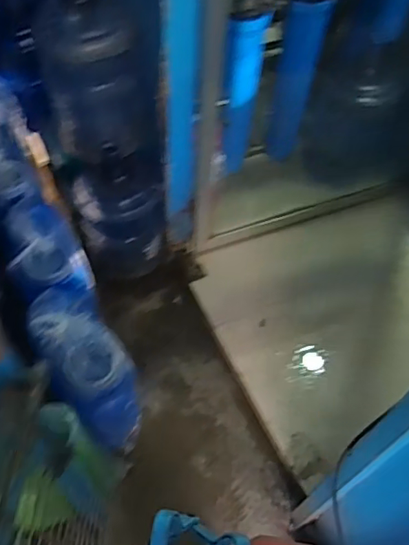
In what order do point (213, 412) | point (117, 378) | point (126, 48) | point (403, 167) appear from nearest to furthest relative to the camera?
point (117, 378)
point (126, 48)
point (213, 412)
point (403, 167)

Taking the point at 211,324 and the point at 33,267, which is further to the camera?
the point at 211,324

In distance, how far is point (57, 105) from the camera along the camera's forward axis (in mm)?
1447

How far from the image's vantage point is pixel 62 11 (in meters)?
1.360

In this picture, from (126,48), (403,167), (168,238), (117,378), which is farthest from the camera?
(403,167)

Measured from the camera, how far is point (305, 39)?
161.9 cm

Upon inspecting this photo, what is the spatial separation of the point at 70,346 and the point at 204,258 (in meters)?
0.761

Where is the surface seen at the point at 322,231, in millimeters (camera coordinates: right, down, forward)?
(403, -132, 1826)

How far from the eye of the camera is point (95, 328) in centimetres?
117.5

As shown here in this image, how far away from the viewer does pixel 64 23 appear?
1.312 metres

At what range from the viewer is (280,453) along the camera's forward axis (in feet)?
4.567

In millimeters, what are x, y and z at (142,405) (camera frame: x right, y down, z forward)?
(-189, 408, 1481)

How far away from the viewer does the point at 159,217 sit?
1.618 metres

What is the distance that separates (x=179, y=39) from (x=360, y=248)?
93.8 centimetres

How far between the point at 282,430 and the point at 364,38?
125.2 cm

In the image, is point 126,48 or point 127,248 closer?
point 126,48

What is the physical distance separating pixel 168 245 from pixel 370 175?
808mm

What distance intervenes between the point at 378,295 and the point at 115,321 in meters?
0.880

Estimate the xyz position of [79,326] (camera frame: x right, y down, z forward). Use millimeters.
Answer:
(-295, 129, 1154)

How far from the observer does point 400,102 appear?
6.049 feet

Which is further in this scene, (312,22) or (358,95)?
(358,95)

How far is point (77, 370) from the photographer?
3.572 feet

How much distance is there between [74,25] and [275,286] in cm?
94.9
